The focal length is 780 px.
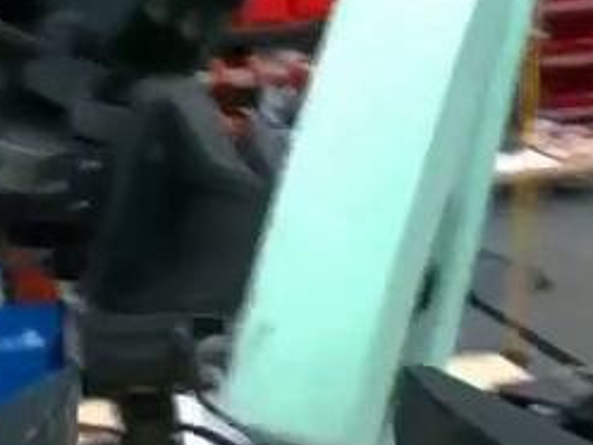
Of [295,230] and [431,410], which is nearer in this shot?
[431,410]

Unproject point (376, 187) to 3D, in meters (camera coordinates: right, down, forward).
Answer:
(0.014, -0.006, 0.146)

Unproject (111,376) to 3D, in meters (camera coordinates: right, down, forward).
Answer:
(-0.145, 0.120, 0.585)

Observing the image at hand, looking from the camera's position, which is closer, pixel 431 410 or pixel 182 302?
pixel 431 410

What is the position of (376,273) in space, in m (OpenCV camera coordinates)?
(0.014, 0.009, 0.144)

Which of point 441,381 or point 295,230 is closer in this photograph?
point 441,381

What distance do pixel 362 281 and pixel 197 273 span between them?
5.8cm

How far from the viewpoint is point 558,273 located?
3.770m

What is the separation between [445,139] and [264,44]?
2100mm

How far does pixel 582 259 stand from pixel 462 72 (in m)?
4.055

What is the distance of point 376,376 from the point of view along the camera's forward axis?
0.144 metres

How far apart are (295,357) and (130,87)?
105 mm

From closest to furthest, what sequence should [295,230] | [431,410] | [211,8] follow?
1. [431,410]
2. [295,230]
3. [211,8]

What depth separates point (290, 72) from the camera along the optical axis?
2184 millimetres

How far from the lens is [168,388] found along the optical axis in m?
0.617

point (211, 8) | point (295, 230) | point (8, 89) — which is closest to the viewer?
point (295, 230)

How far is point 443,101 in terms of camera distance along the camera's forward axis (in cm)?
14.6

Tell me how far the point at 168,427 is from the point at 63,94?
1.522 feet

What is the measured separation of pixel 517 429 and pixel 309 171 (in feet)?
0.245

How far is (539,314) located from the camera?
3.328 meters

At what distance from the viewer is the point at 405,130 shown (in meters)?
0.147

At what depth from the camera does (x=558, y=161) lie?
7.929ft

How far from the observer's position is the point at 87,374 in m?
0.579
